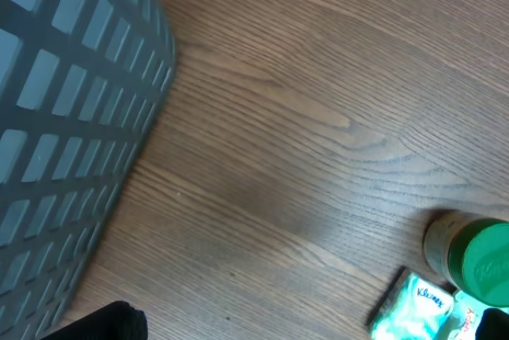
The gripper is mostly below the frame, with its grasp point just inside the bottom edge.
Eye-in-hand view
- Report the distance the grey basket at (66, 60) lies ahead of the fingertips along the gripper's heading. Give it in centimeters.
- 10.2 cm
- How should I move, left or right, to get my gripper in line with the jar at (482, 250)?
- right
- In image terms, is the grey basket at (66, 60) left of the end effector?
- yes
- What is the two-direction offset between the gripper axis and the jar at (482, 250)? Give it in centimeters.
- right: 13.2 cm, down: 7.9 cm
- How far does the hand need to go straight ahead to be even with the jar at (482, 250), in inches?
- 5.9 in
